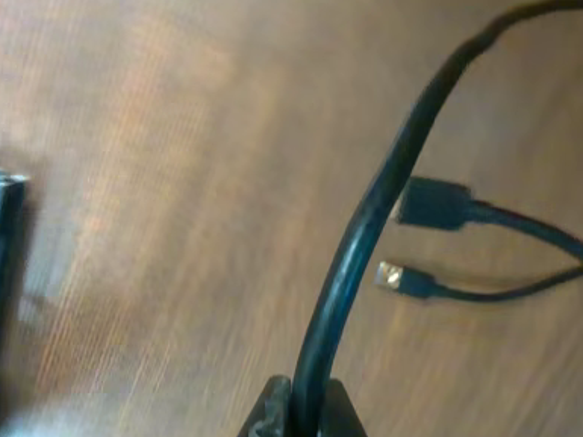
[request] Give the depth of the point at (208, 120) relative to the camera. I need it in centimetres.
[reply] Approximately 26.8 cm.
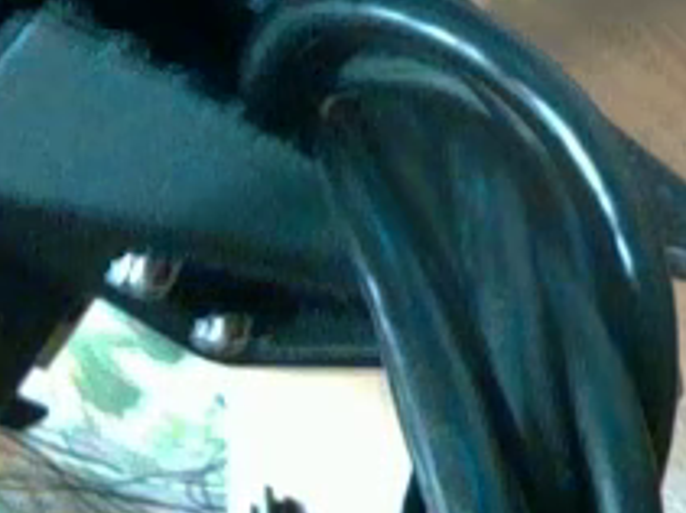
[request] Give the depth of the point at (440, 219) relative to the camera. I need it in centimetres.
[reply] Approximately 9.1 cm.
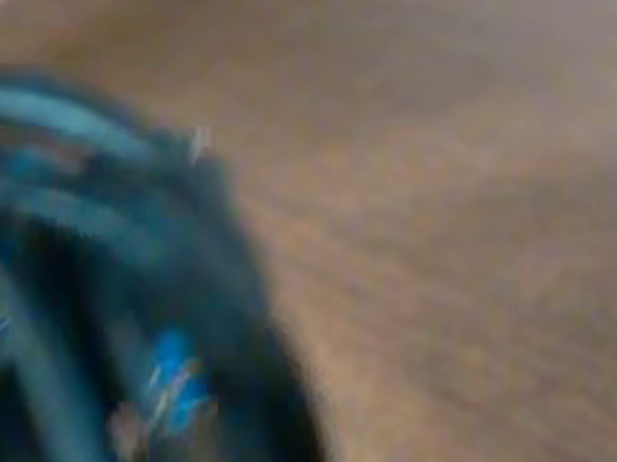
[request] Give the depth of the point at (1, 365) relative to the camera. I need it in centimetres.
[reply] Approximately 9.7 cm.
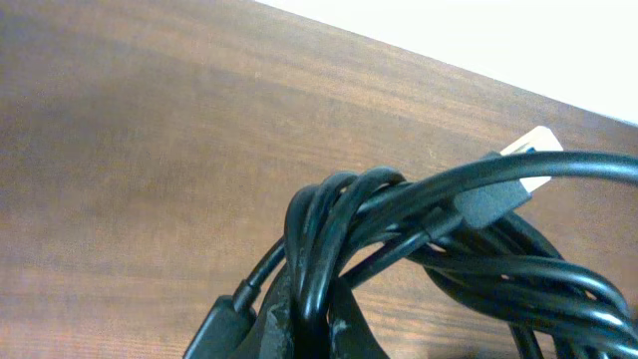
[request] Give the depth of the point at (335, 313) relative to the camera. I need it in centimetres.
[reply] Approximately 7.0 cm.
